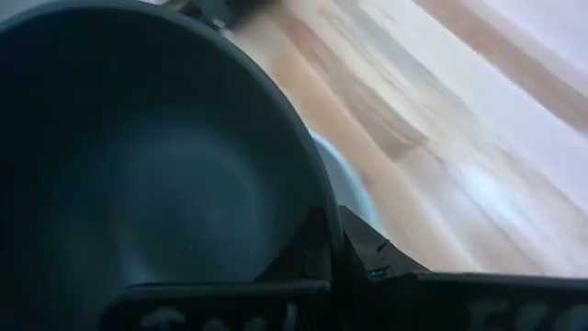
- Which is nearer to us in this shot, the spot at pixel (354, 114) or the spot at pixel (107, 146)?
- That would be the spot at pixel (107, 146).
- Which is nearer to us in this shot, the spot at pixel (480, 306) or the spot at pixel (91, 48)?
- That would be the spot at pixel (480, 306).
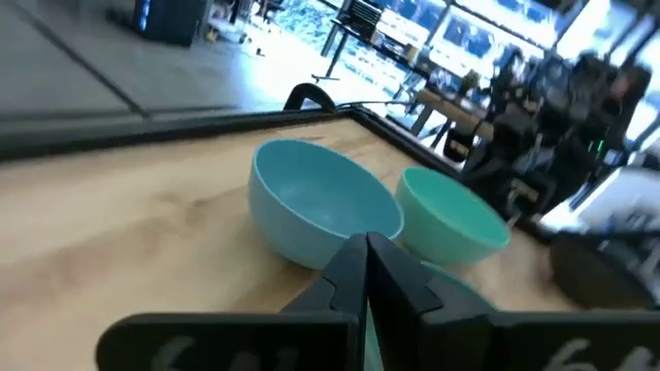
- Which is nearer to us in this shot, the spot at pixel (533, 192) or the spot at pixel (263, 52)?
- That would be the spot at pixel (533, 192).
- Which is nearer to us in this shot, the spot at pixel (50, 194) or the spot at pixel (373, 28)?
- That would be the spot at pixel (50, 194).
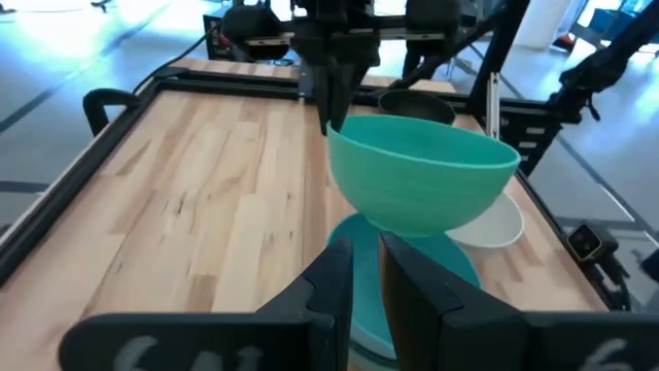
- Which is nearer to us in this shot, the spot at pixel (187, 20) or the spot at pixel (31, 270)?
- That would be the spot at pixel (31, 270).
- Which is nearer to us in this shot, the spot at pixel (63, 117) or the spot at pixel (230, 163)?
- That would be the spot at pixel (230, 163).
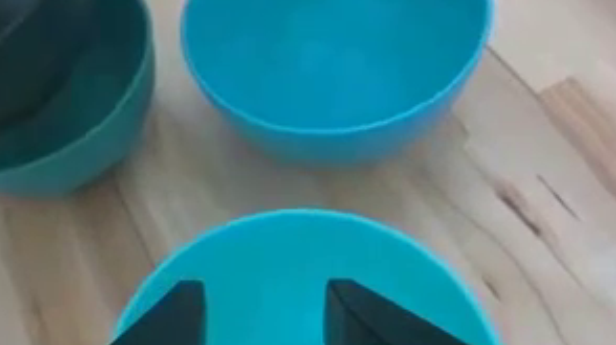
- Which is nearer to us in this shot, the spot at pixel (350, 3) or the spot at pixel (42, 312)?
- That would be the spot at pixel (42, 312).
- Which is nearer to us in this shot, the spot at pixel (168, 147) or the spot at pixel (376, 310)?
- That would be the spot at pixel (376, 310).
